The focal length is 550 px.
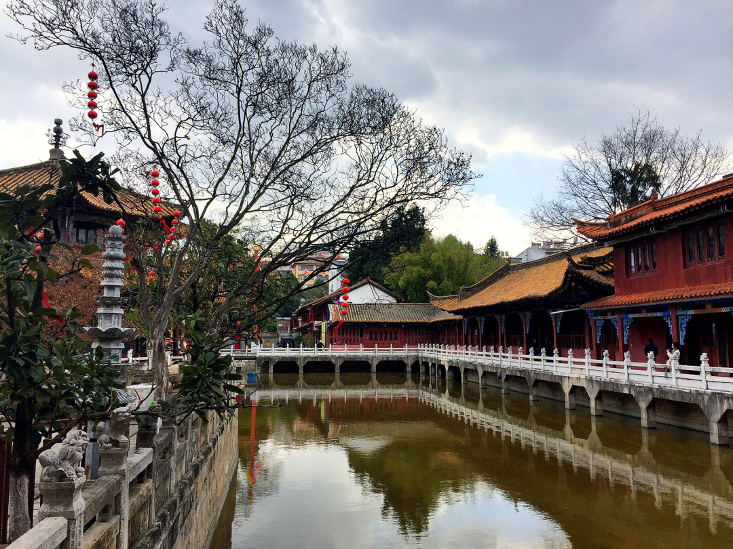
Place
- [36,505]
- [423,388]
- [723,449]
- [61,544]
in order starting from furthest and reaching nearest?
[423,388], [723,449], [36,505], [61,544]

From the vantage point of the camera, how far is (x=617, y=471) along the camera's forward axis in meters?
10.2

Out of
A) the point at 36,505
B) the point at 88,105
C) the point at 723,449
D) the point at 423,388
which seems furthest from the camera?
the point at 423,388

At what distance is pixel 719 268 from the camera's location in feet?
42.6

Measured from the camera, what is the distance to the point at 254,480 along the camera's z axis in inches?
410

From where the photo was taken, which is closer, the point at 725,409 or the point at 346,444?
the point at 725,409

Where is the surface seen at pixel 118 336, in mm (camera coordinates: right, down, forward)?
(-2565, 642, 5684)

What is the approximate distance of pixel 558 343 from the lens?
21.5m

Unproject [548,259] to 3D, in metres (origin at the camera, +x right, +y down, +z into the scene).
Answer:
(8.26, -0.66, 25.00)

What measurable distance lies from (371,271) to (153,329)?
10.7 ft

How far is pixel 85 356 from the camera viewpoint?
4.16 m

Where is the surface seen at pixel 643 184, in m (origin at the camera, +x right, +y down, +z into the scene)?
(12.95, -4.24, 25.73)

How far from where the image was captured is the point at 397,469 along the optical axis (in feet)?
35.8

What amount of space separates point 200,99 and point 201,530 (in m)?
5.74

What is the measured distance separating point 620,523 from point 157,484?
615 centimetres

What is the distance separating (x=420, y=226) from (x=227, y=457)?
19.6 ft

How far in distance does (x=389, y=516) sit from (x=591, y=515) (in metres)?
2.93

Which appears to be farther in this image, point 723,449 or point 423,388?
point 423,388

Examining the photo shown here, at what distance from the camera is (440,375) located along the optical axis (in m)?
30.6

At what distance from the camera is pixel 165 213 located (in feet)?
28.4

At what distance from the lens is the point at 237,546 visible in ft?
24.0

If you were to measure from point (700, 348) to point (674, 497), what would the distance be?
7.52 metres

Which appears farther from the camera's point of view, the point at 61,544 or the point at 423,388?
the point at 423,388
